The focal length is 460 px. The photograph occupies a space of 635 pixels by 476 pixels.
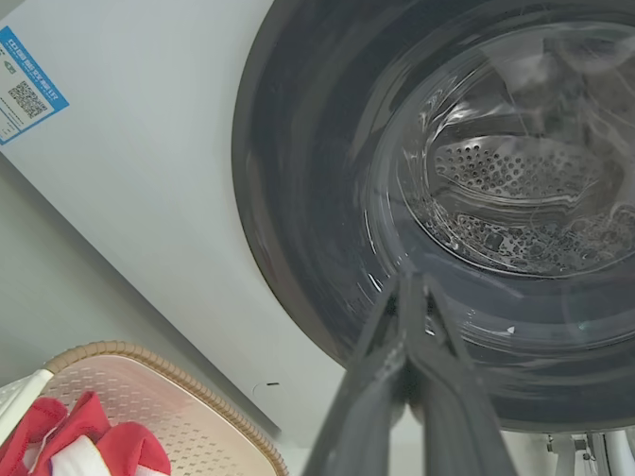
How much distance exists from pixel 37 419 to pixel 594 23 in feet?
1.50

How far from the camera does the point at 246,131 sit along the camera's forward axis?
0.37 metres

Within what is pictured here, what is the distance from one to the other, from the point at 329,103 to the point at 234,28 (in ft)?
0.27

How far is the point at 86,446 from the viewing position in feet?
1.19

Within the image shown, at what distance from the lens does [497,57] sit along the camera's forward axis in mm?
302

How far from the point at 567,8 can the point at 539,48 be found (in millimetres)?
31

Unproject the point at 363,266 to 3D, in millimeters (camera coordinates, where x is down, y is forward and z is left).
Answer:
(26, 416, -42)

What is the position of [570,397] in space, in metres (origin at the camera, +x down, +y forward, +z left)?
(0.153, 0.399, -0.240)

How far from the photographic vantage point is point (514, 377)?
41.3cm

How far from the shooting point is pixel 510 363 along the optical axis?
0.41 metres

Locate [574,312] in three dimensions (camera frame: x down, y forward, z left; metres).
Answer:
(0.070, 0.404, -0.245)

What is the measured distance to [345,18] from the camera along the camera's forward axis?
0.961 ft

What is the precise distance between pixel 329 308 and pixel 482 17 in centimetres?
27.4

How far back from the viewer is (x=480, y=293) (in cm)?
42.9

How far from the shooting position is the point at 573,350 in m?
0.40

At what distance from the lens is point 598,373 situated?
0.39 metres
